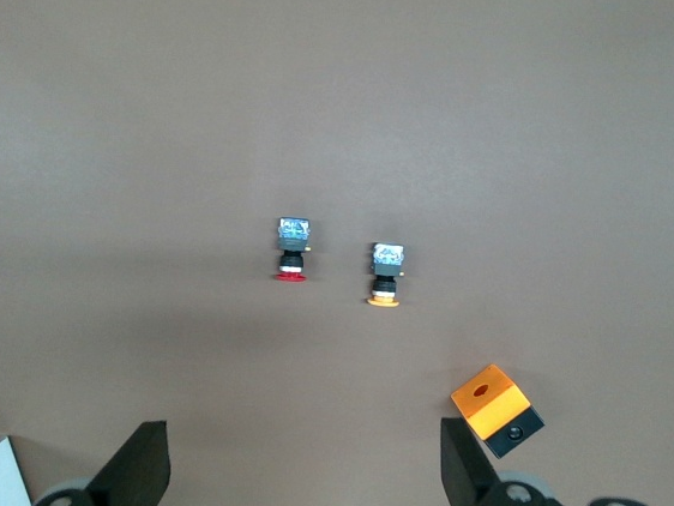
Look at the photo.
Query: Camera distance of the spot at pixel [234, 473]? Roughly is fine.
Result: It's about 0.62 m away.
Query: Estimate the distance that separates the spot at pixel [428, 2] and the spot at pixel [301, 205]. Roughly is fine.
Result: ~0.29 m
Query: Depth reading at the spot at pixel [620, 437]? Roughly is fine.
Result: Estimated at 0.62 m.
